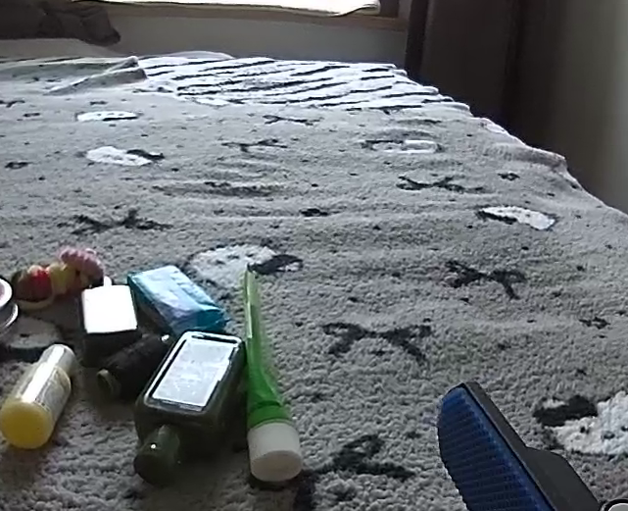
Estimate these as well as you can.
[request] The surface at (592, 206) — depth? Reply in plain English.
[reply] The surface at (592, 206) sits 72.7 cm from the camera.
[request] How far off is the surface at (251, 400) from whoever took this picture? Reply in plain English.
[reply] From the viewpoint of this photo, the surface at (251, 400) is 31.8 cm away.
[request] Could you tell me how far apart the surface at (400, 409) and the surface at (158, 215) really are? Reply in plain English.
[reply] The direct distance between the surface at (400, 409) and the surface at (158, 215) works out to 32.6 cm.
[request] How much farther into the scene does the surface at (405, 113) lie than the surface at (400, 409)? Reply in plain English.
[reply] The depth of the surface at (405, 113) exceeds that of the surface at (400, 409) by 63.7 cm.
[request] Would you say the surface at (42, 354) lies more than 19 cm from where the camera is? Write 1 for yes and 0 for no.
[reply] 1
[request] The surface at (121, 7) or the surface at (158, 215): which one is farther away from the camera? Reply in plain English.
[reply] Of the surface at (121, 7) and the surface at (158, 215), the one with the larger depth is the surface at (121, 7).
